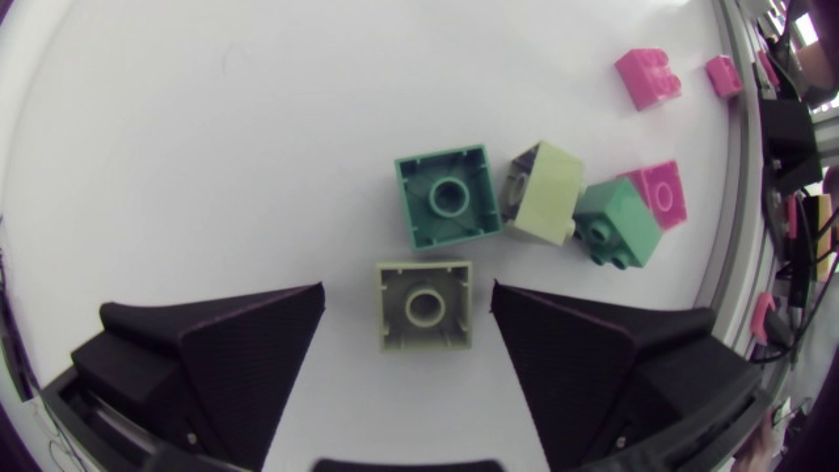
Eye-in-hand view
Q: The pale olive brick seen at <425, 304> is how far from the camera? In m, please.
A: Somewhere near 0.10 meters.
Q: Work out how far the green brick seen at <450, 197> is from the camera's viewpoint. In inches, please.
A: The depth is 4 inches.
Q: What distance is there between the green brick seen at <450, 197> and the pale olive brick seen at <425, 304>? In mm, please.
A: About 39 millimeters apart.
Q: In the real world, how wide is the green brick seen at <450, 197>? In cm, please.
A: Around 3 centimeters, I'd say.
